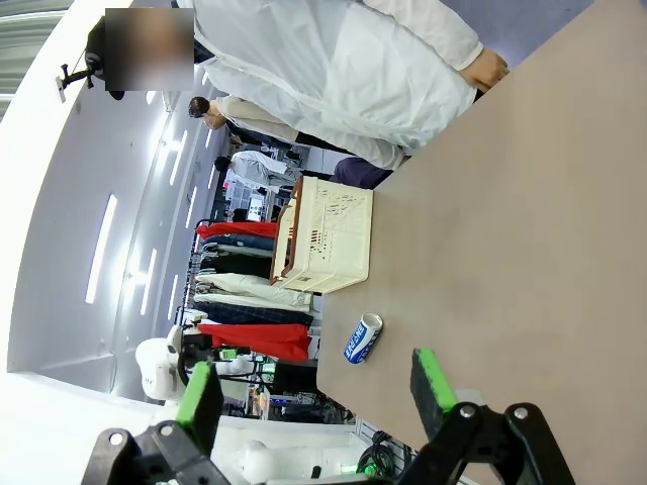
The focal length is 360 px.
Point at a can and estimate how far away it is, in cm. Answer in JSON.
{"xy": [361, 337], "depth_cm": 81.0}
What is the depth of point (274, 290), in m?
2.161
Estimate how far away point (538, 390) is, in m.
0.347
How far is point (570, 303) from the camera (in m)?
0.329
